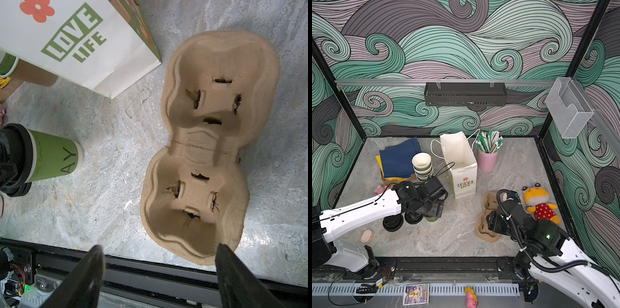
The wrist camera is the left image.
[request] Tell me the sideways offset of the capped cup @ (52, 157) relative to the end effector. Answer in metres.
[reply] left 0.165 m
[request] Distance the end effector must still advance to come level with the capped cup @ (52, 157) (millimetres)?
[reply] 187 mm
